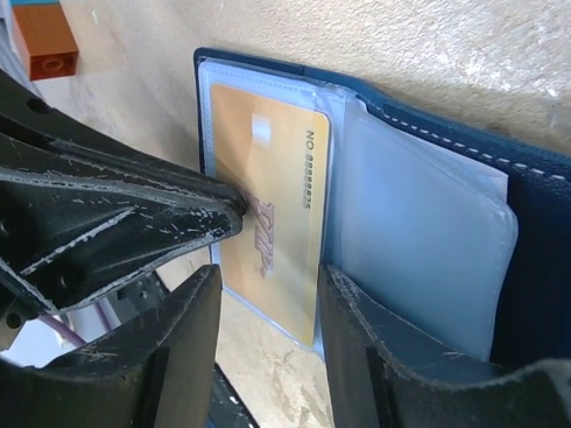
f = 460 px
Q1. What depth would a depth sensor at the camera report for the gold credit card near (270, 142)?
A1. That's 5.7 in.

Q2. Are you pointing at the gold credit card closely enough that the miss is under 0.7 in?
A2. Nope

